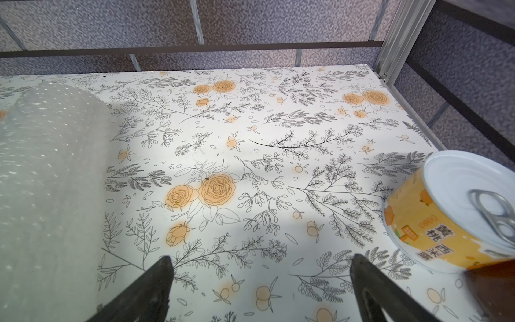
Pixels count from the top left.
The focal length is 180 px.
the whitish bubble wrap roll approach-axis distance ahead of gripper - 4 inches
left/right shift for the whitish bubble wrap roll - 8 inches left
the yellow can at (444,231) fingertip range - 5 inches
